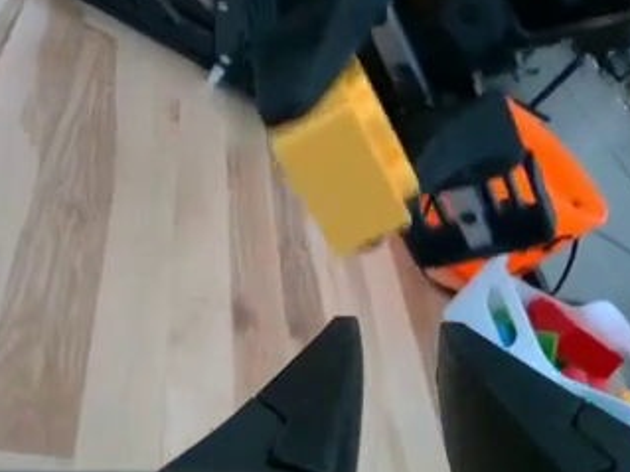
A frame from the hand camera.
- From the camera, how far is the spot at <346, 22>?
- 0.147 meters, roughly.
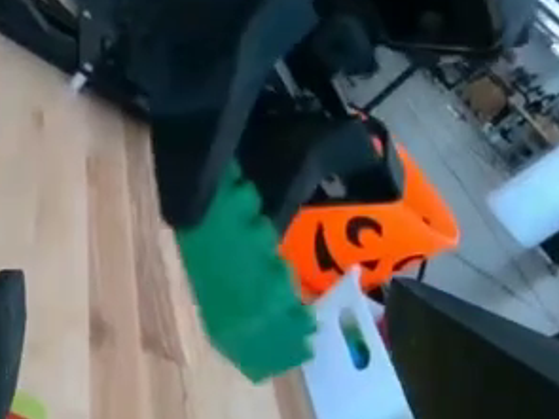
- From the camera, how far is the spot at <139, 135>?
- 0.594 meters, roughly.
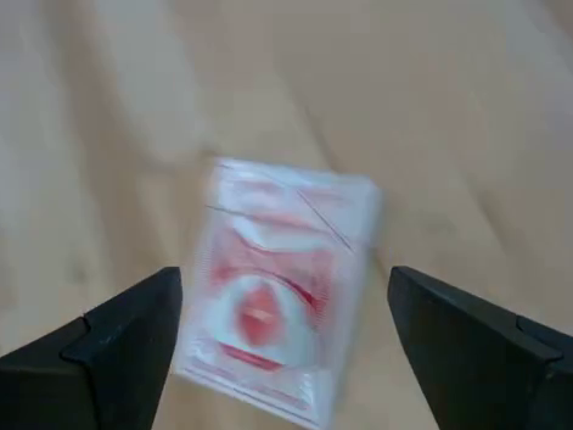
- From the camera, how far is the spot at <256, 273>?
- 0.157 meters, roughly.
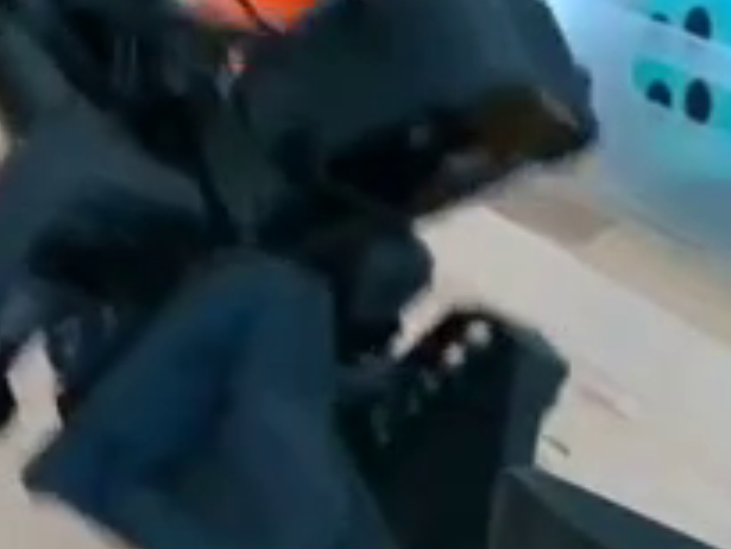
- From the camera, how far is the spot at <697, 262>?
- 0.473 meters, roughly.
